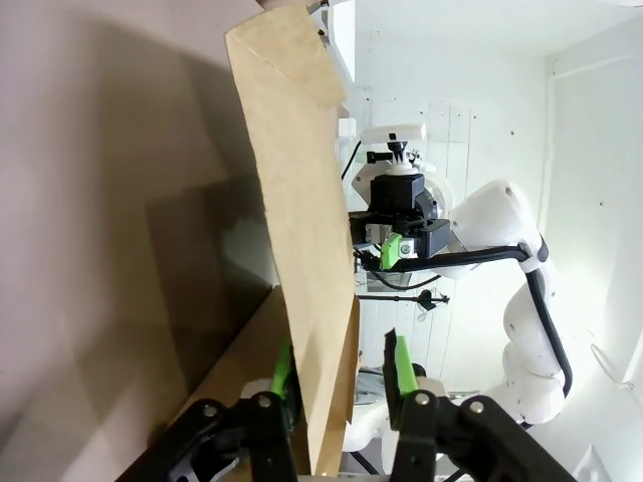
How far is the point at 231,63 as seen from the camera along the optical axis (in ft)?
0.32

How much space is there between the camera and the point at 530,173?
2.82 meters

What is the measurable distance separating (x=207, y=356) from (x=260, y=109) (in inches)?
6.63

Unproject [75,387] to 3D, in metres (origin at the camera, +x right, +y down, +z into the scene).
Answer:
(-0.092, 0.053, 0.108)

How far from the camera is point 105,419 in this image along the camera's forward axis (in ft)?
0.40

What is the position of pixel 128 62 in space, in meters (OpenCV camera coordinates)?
(-0.083, -0.079, 0.127)

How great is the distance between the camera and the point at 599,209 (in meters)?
2.03

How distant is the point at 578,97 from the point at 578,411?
7.775 ft

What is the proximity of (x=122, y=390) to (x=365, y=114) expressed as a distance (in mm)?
3007

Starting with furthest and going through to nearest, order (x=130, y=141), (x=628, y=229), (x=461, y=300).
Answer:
(x=461, y=300), (x=628, y=229), (x=130, y=141)

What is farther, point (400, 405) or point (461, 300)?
point (461, 300)

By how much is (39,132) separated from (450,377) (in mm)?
4093

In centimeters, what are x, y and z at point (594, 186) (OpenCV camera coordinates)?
(195.2, -43.3, 207.5)

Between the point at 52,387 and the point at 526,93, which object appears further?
the point at 526,93

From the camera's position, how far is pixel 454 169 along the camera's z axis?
9.607 ft

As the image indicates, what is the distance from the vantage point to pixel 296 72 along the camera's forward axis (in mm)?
159

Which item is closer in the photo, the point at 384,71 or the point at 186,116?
the point at 186,116

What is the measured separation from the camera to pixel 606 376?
177.9 centimetres

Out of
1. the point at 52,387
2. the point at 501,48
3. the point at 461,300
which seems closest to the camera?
the point at 52,387

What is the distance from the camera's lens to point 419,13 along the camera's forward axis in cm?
212.1

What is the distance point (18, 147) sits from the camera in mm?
81

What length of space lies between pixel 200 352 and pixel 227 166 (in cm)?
12.7

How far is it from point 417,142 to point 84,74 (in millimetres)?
361
